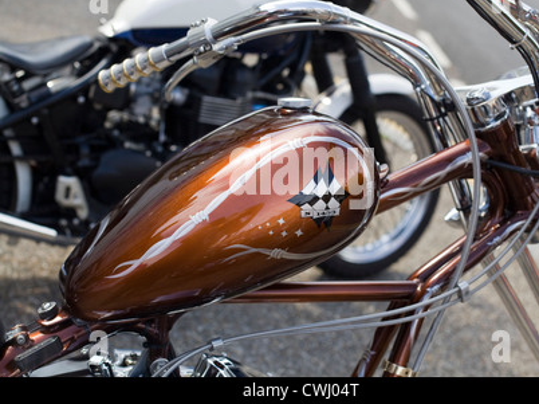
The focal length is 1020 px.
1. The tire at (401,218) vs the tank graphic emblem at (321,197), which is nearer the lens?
The tank graphic emblem, by the look of it.
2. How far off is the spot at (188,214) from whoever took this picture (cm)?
It's 141.2 cm away.
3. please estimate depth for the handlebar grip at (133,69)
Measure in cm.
The handlebar grip at (133,69) sits about 146.8 cm away.
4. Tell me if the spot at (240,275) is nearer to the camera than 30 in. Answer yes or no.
no
